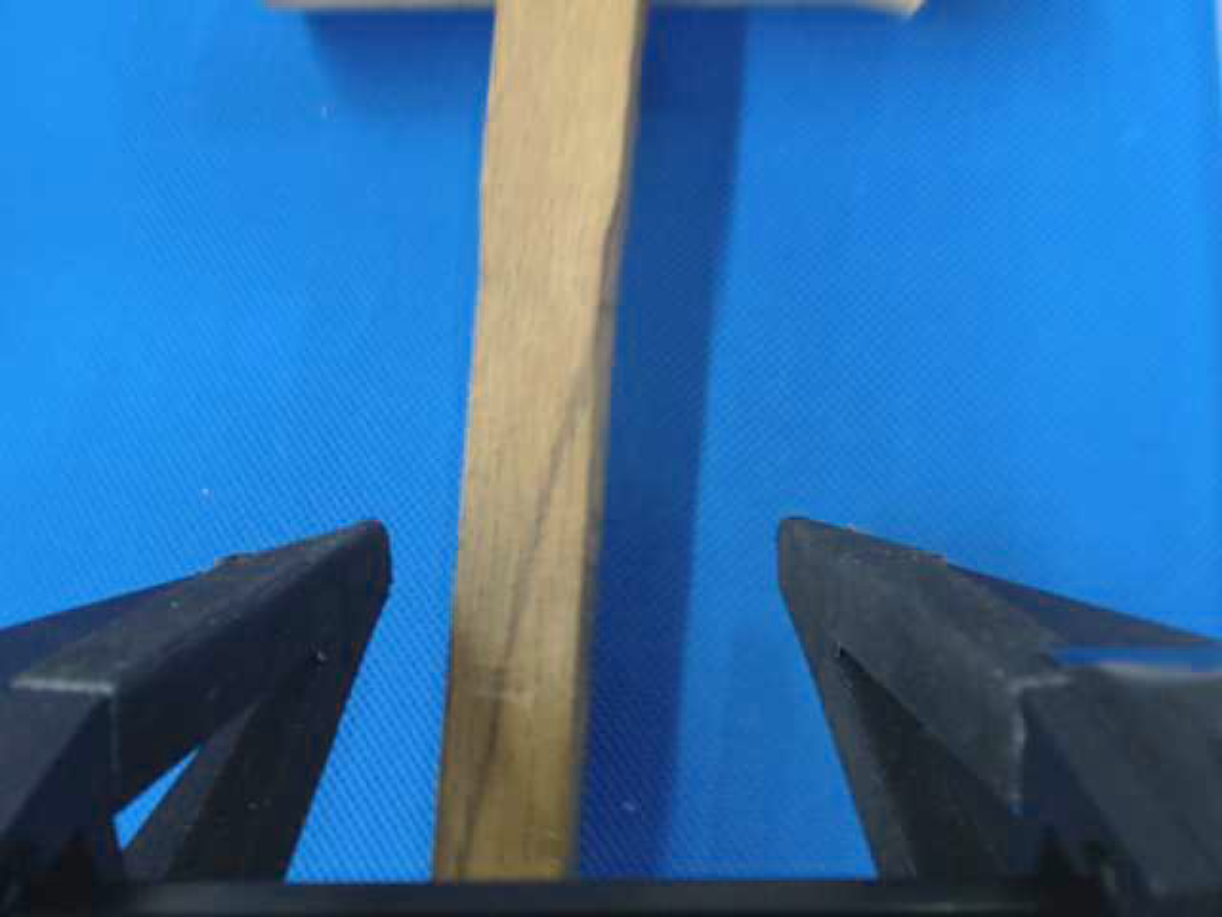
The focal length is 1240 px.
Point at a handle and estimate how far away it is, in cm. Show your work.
Pixel: (545, 440)
Edges: (467, 435), (602, 444)
Apparent size = √((602 - 467)² + (444 - 435)²) = 135 px
Actual size ≈ 2.0 cm
Depth = focal length × actual size / apparent size = 1240 × 2.0 / 135 = 18.4 cm
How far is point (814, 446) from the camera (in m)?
0.191
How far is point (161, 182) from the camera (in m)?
0.227
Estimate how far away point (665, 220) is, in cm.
20.9
